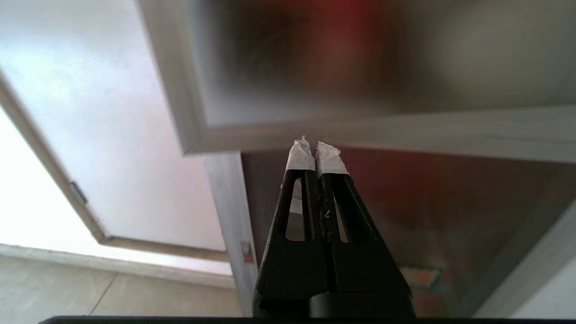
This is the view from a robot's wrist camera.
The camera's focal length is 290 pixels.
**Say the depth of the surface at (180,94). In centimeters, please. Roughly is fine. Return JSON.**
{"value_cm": 28}

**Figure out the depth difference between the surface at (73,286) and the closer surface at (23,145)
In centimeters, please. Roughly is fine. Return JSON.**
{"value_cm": 34}

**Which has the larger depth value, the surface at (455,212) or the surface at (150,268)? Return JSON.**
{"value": "surface at (150,268)"}

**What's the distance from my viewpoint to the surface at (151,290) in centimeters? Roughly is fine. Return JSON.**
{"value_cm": 119}

